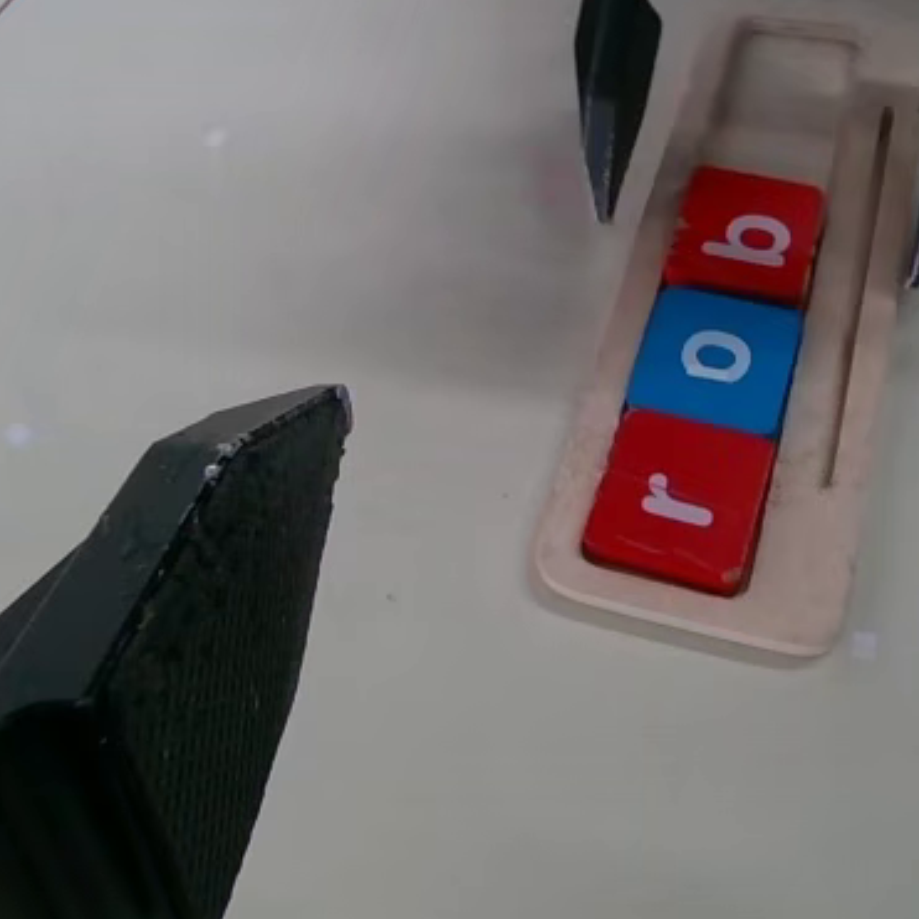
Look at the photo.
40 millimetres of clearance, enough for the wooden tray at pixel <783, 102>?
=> no
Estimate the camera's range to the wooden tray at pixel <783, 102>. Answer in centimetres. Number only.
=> 24.3
